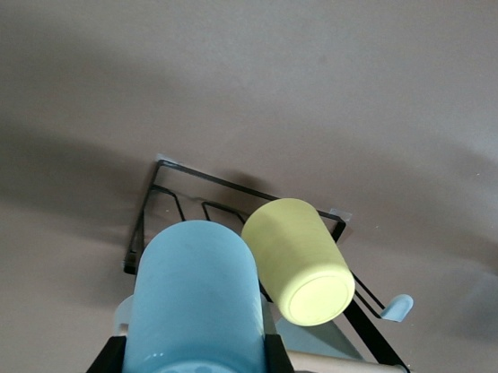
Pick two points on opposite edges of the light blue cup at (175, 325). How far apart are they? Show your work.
Real size ~ 5.6 cm
Edge pixels: (129, 325), (262, 325)
Size in the image = 262 - 129 = 133 px
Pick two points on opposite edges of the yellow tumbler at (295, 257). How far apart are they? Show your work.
Real size ~ 10.1 cm
Edge pixels: (267, 203), (328, 320)
Size in the image = sqrt((328 - 267)**2 + (320 - 203)**2) = 132 px
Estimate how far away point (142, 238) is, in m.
0.340
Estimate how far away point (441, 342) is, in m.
0.590
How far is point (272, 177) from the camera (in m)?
0.379
